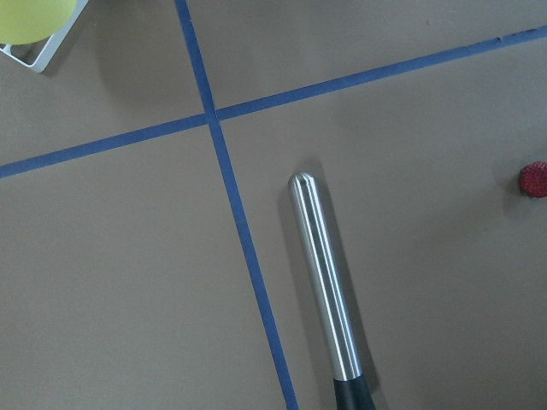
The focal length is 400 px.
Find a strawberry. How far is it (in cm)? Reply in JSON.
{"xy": [532, 179], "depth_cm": 33.8}
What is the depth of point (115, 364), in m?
0.334
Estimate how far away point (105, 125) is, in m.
0.334
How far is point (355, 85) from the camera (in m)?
0.346
